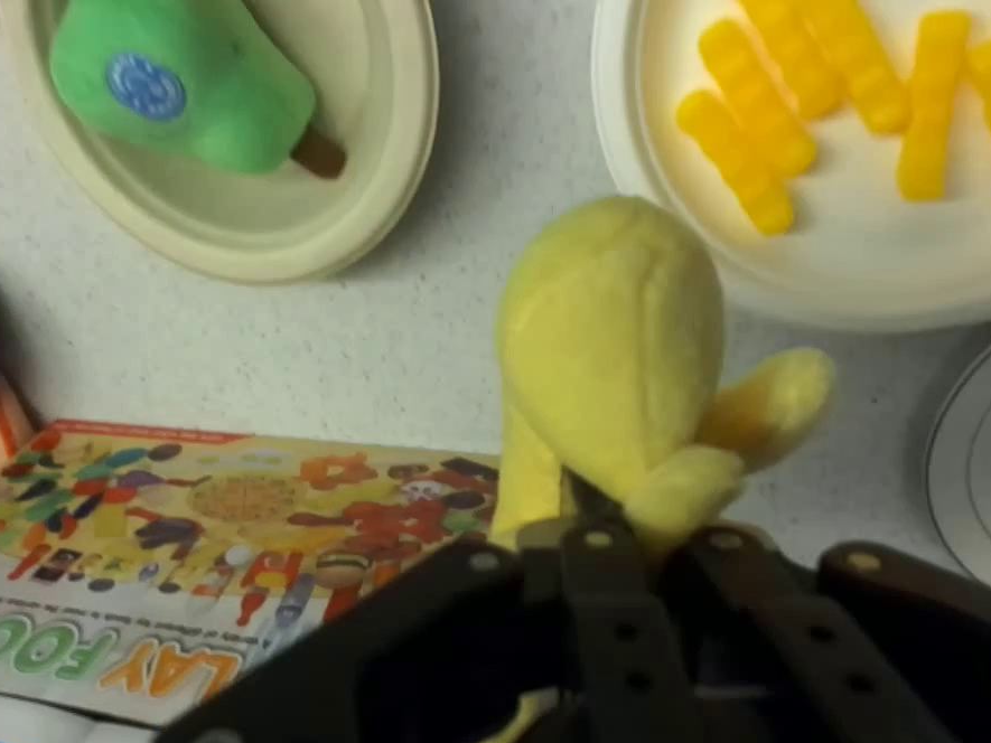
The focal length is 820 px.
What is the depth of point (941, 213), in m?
0.261
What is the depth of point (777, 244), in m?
0.277
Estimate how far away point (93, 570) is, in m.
0.326
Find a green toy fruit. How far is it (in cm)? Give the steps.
Location: (176, 80)
Edge pixels: (52, 77), (313, 90)
Span in pixels = sqrt((313 - 52)^2 + (90 - 77)^2) = 261 px
Real span: about 8.3 cm
Depth = focal length * real span / span in pixels = 820 * 8.3 / 261 = 26.1 cm
